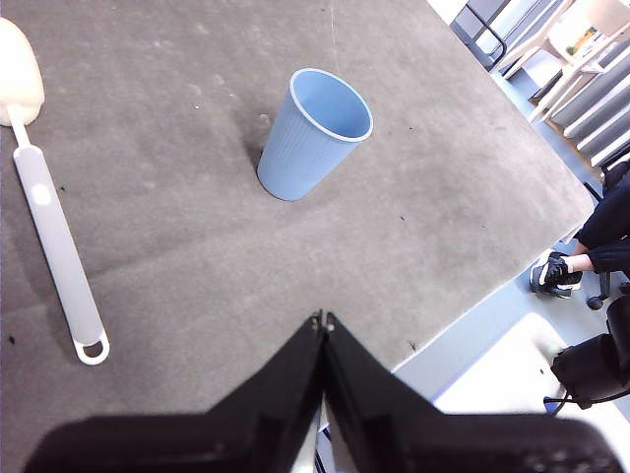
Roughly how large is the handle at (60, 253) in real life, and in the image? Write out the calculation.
Physical span: about 16.3 cm
Edges: (25, 147), (97, 363)
Span in the image = sqrt((97 - 25)^2 + (363 - 147)^2) = 228 px
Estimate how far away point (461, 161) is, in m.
0.679
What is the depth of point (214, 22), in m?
0.550
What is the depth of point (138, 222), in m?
0.359
